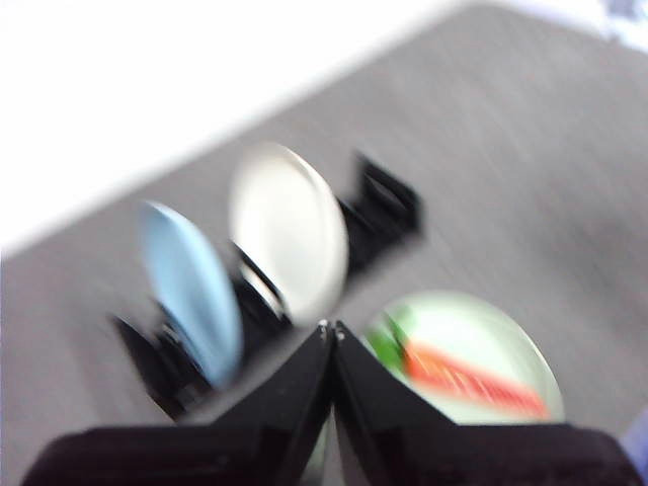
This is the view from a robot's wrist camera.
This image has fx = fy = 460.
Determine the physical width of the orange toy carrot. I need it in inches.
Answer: around 1.3 inches
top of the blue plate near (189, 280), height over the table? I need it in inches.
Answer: around 7.7 inches
